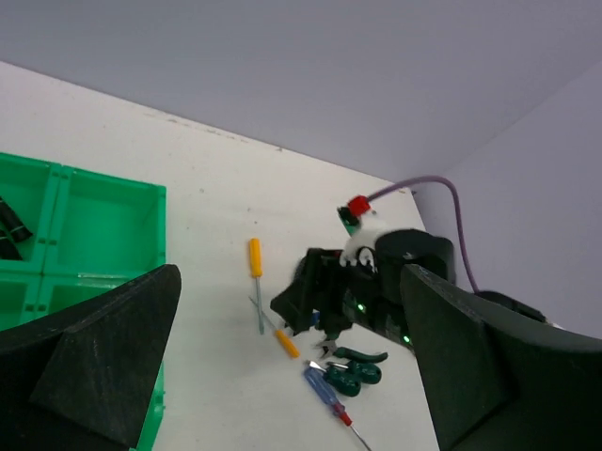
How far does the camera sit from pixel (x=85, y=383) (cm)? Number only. 8.6
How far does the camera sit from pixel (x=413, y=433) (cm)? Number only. 62.5
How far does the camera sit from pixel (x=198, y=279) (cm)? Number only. 52.9
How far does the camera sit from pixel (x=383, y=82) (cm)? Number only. 69.5
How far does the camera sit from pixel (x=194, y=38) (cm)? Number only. 55.2
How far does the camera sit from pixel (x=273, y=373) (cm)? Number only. 52.8
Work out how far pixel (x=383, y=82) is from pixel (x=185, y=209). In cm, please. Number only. 43.5
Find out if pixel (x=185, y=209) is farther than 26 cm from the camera Yes
